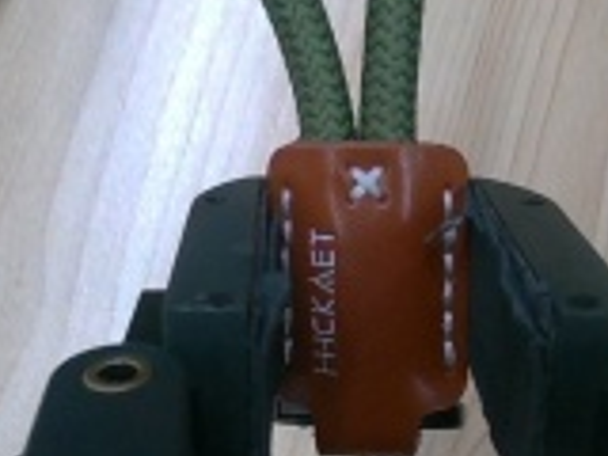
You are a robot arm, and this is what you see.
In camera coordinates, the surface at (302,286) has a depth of 0.104 m.
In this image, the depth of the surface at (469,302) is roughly 0.105 m.
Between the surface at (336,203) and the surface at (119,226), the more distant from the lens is the surface at (119,226).
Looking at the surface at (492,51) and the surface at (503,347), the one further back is the surface at (492,51).
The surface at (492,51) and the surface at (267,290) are 0.159 m apart.
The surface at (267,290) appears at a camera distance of 0.091 m.
